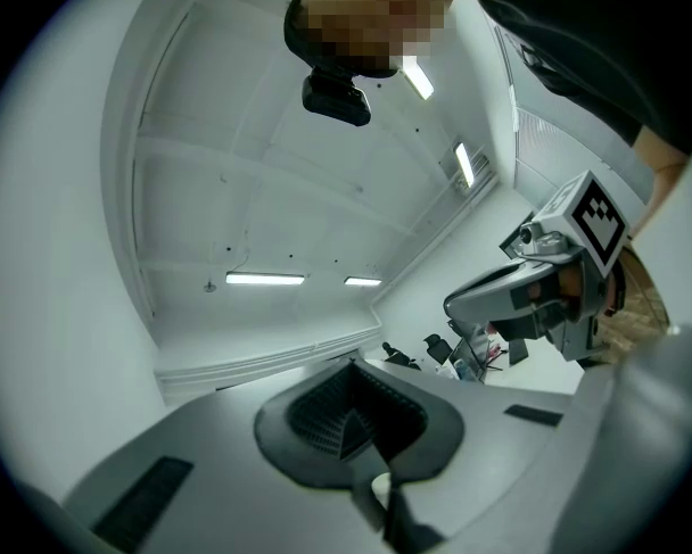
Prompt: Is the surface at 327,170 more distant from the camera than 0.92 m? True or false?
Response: true

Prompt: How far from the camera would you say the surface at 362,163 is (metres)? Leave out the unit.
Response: 2.33

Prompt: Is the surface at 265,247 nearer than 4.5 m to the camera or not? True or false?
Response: true

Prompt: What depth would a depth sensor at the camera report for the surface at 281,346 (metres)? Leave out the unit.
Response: 3.04

